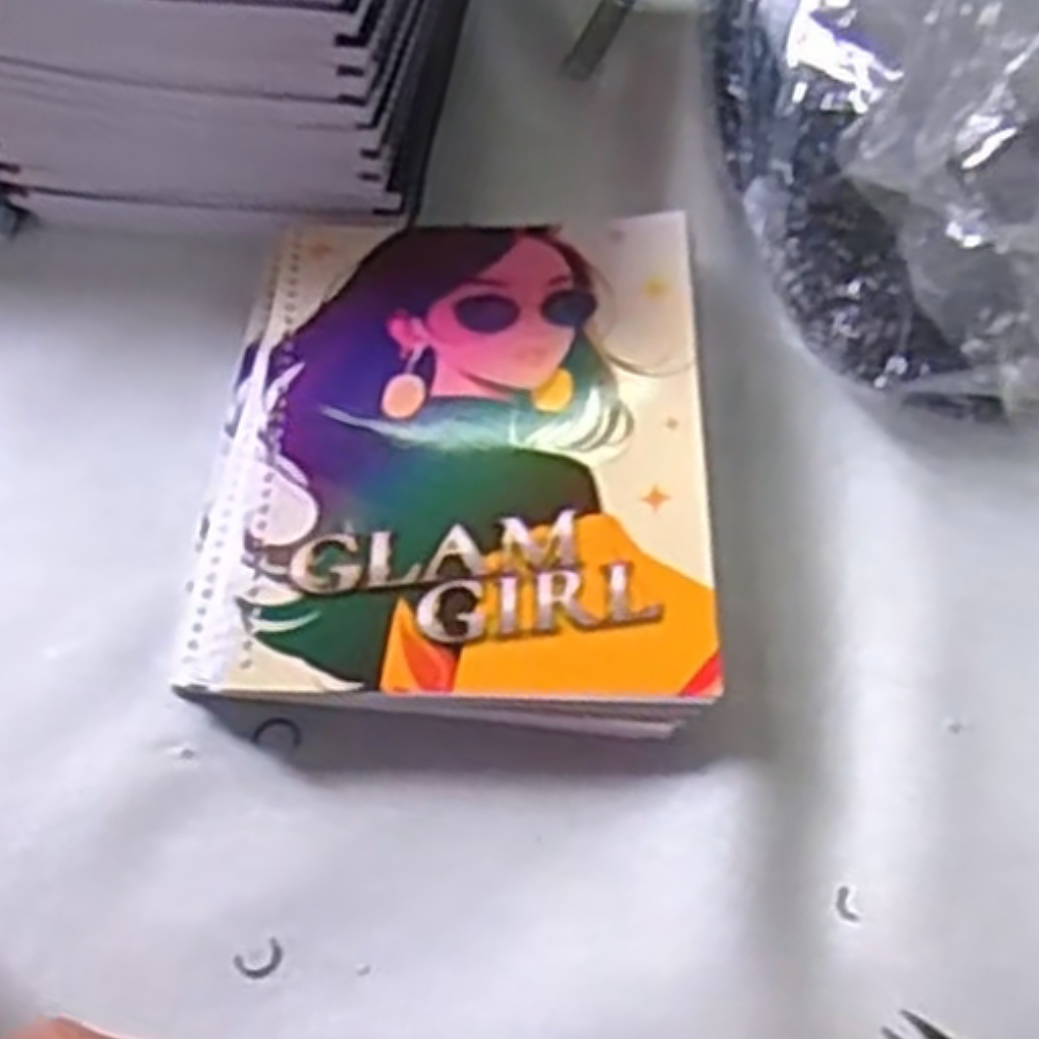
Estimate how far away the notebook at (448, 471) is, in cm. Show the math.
Edges: (187, 584), (716, 580)
Physical size ≈ 17.9 cm
Size in pixels = sqrt((716 - 187)^2 + (584 - 580)^2) = 529 px
Focal length ≈ 1440 px
Depth = focal length * physical size / size in pixels = 1440 * 17.9 / 529 = 48.7 cm
